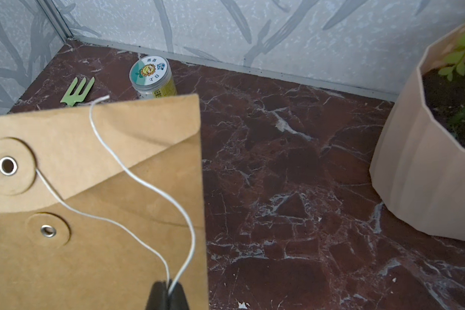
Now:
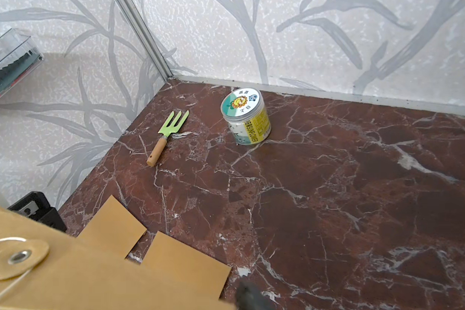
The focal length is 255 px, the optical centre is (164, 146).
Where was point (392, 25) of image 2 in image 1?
[274, 6]
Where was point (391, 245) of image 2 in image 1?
[271, 194]
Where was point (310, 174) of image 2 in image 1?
[212, 139]
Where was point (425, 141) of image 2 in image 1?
[293, 108]
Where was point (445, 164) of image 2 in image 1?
[305, 126]
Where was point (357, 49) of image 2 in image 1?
[248, 25]
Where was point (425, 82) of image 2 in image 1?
[294, 59]
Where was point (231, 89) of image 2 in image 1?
[138, 56]
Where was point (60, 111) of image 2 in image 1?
out of view
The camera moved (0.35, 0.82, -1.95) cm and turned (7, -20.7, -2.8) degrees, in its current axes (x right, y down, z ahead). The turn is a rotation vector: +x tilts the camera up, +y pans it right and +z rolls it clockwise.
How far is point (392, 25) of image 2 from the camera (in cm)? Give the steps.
In image 1: (274, 6)
Lens distortion: small, but non-square pixels can throw off triangulation
Estimated depth ≈ 40.4 cm
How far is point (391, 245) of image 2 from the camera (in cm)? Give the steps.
In image 1: (271, 194)
Lens distortion: small, but non-square pixels can throw off triangulation
Estimated depth ≈ 34.0 cm
